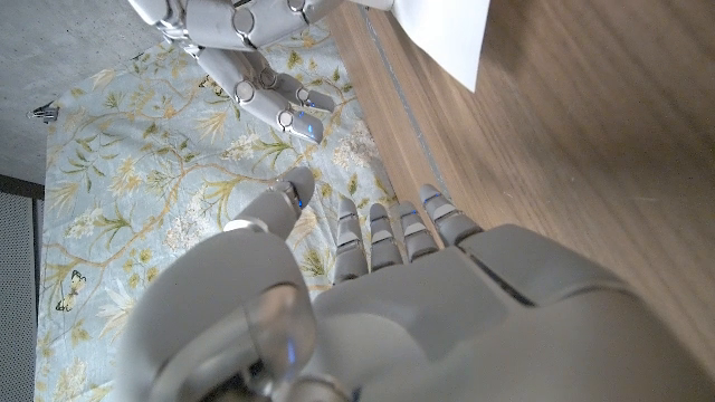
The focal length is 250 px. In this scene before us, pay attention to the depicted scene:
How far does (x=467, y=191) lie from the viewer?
24.4cm

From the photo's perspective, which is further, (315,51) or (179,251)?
(315,51)

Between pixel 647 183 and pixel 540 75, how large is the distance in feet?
0.213

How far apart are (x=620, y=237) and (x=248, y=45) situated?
0.709ft

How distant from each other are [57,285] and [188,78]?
0.573 meters

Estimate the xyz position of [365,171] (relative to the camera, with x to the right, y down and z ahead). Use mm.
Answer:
(31, -76, 573)

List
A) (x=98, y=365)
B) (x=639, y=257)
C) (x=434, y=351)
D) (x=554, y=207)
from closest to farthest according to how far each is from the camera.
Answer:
(x=434, y=351) < (x=639, y=257) < (x=554, y=207) < (x=98, y=365)

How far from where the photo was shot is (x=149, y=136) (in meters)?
0.678

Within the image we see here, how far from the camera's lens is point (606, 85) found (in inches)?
4.04

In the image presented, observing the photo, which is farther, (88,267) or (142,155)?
(142,155)

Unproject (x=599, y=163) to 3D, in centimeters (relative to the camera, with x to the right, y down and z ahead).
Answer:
(11.5, -1.9, 11.5)

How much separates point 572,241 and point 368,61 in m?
0.384

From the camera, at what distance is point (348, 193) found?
0.561 metres

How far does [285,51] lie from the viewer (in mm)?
697

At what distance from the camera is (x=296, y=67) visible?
0.678 meters

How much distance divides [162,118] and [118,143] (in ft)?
0.419

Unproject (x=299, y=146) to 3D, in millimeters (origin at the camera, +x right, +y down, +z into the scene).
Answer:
(-128, -136, 611)

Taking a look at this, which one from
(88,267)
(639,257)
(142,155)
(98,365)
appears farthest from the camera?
(142,155)

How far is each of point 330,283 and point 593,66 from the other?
0.454 metres

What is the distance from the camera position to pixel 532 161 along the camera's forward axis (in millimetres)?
153

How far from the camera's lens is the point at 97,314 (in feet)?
1.802

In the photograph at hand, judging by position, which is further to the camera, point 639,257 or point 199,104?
point 199,104

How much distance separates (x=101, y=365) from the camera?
514 millimetres
